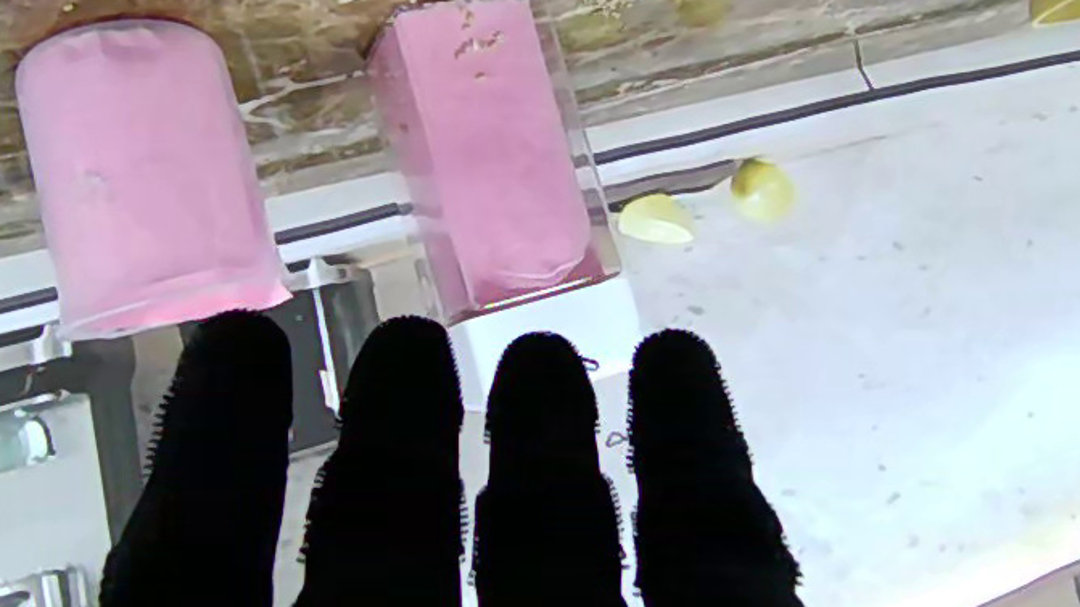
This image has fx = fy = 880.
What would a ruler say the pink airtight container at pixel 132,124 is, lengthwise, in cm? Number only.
8
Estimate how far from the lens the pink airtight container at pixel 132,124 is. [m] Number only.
0.23
